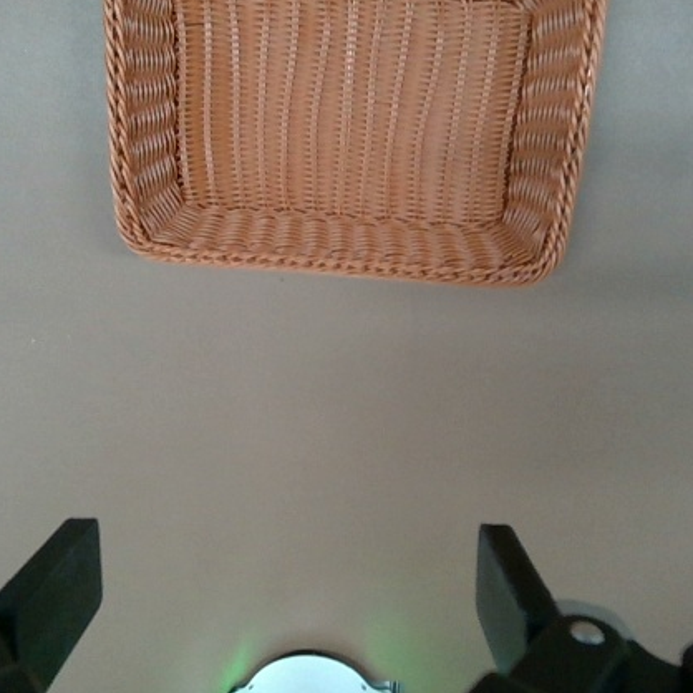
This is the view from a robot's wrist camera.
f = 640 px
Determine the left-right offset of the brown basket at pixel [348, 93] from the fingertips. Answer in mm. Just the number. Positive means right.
+25
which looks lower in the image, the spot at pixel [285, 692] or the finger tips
the spot at pixel [285, 692]
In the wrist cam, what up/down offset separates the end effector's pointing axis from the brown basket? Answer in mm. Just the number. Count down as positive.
-207
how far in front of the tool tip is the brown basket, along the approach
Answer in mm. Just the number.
365
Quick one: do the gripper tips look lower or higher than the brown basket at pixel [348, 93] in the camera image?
lower
